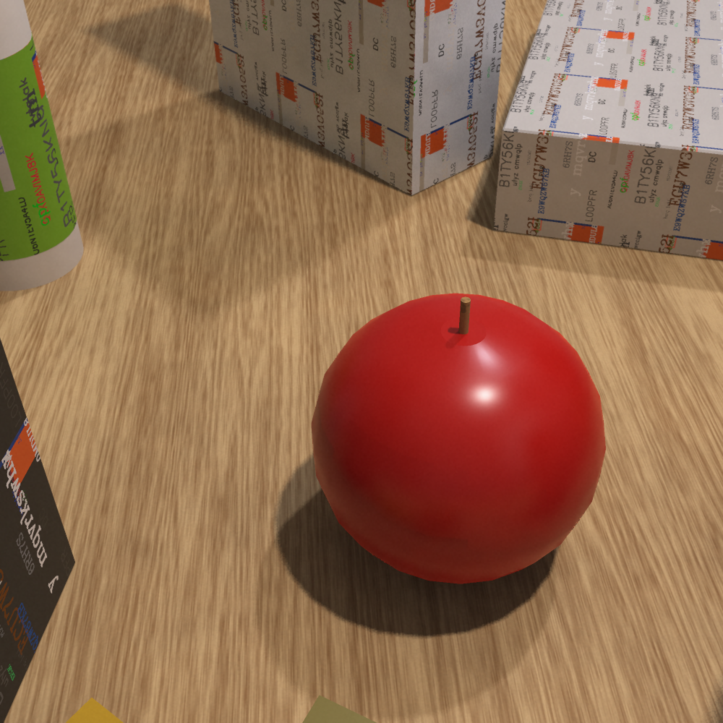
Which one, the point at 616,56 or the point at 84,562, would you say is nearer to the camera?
the point at 84,562

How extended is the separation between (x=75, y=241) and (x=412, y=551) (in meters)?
0.231

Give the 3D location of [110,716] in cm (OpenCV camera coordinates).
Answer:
(-6.0, 8.5, 22.6)

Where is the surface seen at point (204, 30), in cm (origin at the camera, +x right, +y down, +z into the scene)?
(-10.0, -21.1, 60.6)

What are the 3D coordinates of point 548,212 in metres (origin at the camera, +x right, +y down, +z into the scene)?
(0.080, -0.064, 0.409)

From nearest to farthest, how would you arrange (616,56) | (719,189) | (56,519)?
1. (56,519)
2. (719,189)
3. (616,56)

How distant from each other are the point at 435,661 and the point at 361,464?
62 millimetres

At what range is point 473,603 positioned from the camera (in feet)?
0.896

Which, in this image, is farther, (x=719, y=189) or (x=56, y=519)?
(x=719, y=189)

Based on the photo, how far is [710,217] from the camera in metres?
0.391

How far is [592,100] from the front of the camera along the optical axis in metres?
0.409

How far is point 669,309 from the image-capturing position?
1.237 ft

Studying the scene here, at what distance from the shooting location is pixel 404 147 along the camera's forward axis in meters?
0.433

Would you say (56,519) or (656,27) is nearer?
(56,519)

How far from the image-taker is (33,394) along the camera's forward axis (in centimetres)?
34.4

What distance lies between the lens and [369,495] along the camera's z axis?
242 mm

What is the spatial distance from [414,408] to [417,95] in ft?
0.723

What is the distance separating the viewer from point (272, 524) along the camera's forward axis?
296 mm

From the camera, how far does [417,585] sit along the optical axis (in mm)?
278

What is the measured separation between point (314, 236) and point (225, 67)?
153 millimetres

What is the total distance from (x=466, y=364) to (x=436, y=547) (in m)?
0.047

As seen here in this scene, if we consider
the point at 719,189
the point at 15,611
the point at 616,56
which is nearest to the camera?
the point at 15,611

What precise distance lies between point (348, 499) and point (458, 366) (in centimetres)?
4.5
